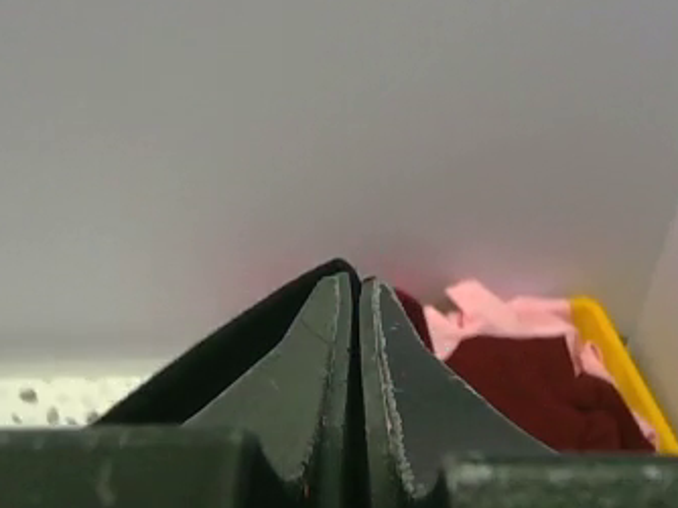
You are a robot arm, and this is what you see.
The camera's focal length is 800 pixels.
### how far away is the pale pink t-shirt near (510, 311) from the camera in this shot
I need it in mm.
811 mm.

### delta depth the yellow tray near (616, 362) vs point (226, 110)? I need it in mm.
109 mm.

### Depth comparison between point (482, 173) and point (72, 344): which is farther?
Point (72, 344).

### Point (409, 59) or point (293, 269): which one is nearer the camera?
Point (409, 59).

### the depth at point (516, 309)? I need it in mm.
818 mm.

